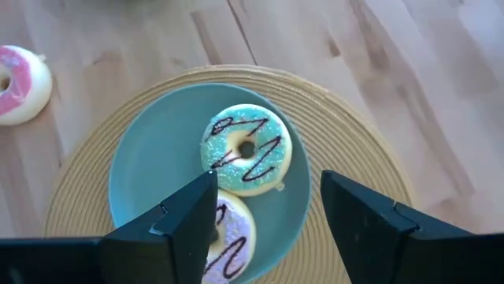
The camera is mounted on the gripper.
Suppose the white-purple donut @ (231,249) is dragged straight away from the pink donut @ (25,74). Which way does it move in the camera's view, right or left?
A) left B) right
B
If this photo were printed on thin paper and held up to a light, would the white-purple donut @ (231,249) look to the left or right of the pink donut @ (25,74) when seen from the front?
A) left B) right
B
